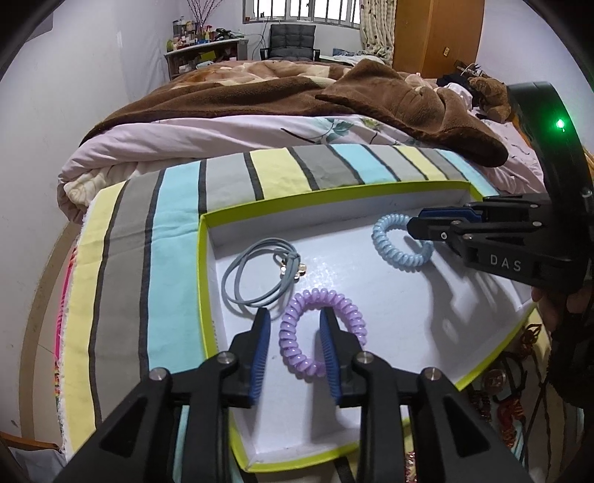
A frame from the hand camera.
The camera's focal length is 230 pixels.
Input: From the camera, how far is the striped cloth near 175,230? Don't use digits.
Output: Seventeen centimetres
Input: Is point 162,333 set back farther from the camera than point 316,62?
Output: No
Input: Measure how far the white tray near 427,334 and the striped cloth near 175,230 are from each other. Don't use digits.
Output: Twenty-one centimetres
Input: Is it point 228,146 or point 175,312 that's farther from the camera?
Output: Point 228,146
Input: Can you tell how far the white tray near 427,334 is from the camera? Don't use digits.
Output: Thirteen centimetres
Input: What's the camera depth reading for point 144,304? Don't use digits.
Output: Thirteen centimetres
